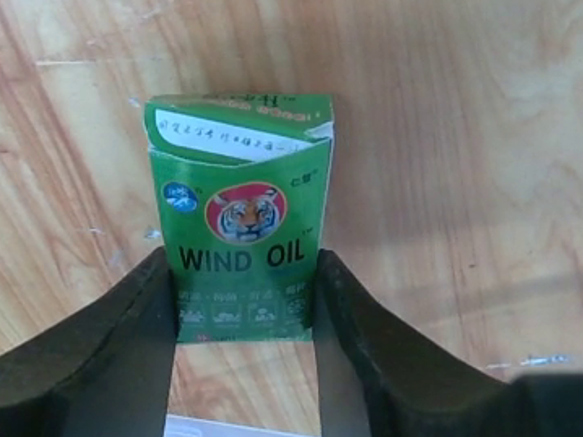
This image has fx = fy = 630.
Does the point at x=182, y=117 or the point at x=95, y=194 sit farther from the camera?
The point at x=95, y=194
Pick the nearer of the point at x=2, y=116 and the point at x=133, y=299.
The point at x=133, y=299
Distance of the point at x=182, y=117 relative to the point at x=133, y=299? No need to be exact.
3 centimetres
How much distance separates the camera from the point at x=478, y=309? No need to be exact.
18 centimetres
